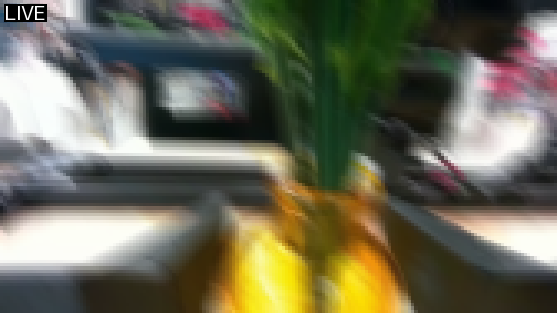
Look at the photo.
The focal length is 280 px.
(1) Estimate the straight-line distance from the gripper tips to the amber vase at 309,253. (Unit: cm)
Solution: 2.9 centimeters
